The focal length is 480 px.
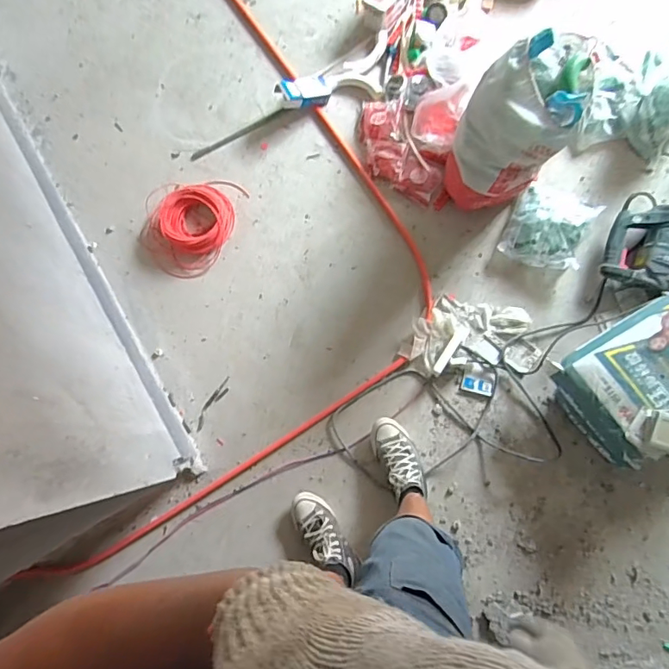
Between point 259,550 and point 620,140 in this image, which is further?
point 620,140

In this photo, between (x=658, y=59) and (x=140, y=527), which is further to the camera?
(x=658, y=59)

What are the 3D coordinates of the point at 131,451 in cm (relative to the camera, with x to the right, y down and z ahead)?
(-45.2, 26.0, 107.6)

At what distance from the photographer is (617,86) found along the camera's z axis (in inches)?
59.36

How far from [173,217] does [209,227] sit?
4.50 inches

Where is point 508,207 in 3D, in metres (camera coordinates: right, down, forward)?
(0.544, -0.398, 1.515)

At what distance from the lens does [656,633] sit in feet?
4.168

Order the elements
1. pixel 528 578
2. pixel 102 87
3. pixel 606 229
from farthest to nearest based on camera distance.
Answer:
pixel 102 87 > pixel 606 229 > pixel 528 578

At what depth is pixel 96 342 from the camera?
1.209 metres

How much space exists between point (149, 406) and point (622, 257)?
4.593ft

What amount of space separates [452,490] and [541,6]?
5.291ft

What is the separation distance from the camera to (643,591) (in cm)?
128.9

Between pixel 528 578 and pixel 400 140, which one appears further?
pixel 400 140

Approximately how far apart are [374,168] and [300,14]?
670mm

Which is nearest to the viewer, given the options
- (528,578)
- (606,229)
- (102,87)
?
(528,578)

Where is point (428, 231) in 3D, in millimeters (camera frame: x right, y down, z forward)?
(296, -326, 1532)

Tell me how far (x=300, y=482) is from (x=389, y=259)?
28.15 inches

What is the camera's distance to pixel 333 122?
5.248 feet

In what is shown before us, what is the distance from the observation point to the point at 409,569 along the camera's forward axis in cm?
71.0

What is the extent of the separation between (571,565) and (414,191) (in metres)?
1.159

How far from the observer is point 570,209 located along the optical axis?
4.740 feet

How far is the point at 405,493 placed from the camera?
1229mm

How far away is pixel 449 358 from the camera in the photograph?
1.397 meters
